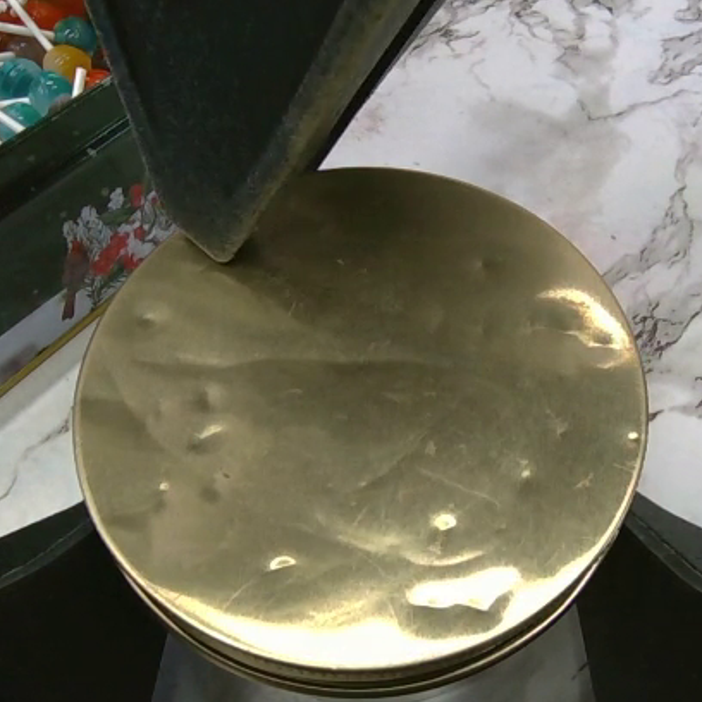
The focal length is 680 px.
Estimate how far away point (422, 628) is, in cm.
7.9
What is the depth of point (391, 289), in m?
0.10
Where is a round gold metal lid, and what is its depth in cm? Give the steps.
Pixel: (358, 437)
Endpoints: (114, 554), (622, 313)
Size in the image = √((622 − 114)² + (554 − 313)²) = 562 px
Actual size ≈ 7.8 cm
Distance = focal length × actual size / size in the image = 680 × 7.8 / 562 = 9.4 cm
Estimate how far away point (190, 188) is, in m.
0.10
